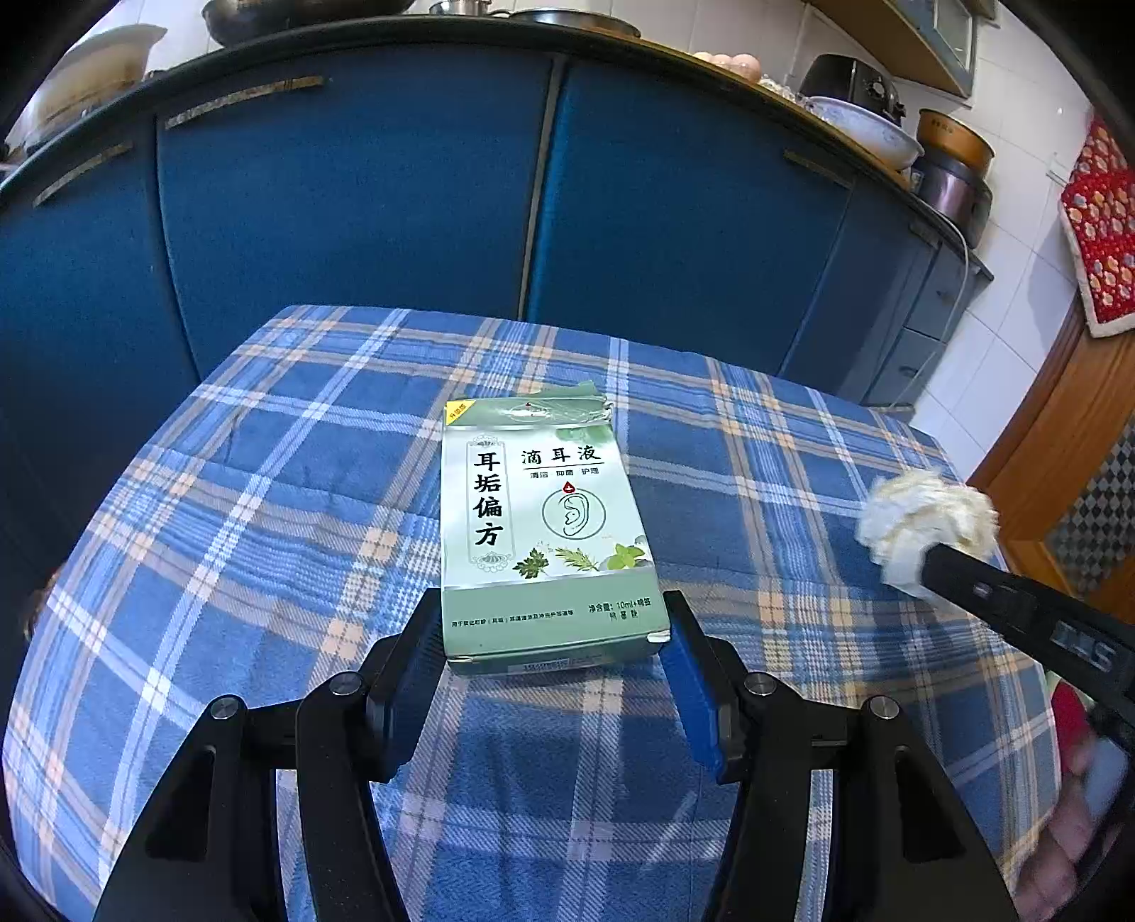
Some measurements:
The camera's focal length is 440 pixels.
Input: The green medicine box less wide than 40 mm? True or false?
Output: False.
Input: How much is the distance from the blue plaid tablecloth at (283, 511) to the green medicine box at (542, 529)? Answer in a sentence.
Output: It comes to 113 mm.
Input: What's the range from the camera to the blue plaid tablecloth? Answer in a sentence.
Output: It's roughly 152 mm from the lens.
